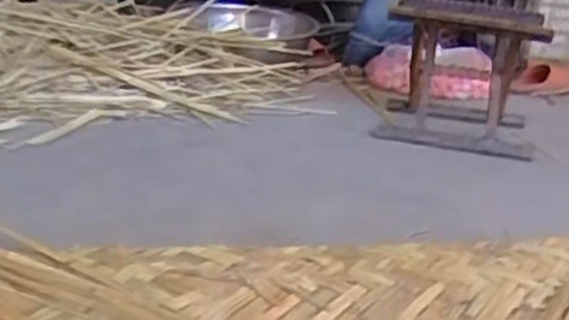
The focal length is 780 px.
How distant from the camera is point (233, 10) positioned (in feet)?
5.73

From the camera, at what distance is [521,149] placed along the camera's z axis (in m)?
1.40

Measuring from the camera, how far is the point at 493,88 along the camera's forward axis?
1.41 m

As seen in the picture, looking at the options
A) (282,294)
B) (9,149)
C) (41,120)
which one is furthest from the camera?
(41,120)

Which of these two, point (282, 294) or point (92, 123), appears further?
point (92, 123)

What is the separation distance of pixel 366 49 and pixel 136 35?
514 mm

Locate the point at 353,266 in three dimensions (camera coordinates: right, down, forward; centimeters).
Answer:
(8.0, 12.5, 91.7)

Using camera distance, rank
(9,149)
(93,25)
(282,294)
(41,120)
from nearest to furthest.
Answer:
(282,294) < (9,149) < (41,120) < (93,25)

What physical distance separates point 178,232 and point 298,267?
377mm

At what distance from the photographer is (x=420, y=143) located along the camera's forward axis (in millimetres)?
1408

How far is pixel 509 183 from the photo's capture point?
138.6 centimetres

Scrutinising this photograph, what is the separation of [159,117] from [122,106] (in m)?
0.07

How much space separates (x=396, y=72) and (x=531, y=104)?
293mm

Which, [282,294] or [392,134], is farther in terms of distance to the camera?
[392,134]

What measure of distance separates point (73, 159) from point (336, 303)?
580mm

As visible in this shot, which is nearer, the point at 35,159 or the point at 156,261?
the point at 156,261

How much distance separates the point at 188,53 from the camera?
1589mm

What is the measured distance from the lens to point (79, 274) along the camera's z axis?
83.1cm

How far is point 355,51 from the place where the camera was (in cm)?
176.3

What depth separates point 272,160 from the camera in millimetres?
1328

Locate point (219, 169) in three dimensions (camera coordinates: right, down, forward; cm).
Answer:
(-10.7, 1.5, 128.3)

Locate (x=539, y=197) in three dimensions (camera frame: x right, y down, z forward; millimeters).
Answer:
(463, 69, 1419)

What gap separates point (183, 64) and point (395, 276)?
817mm
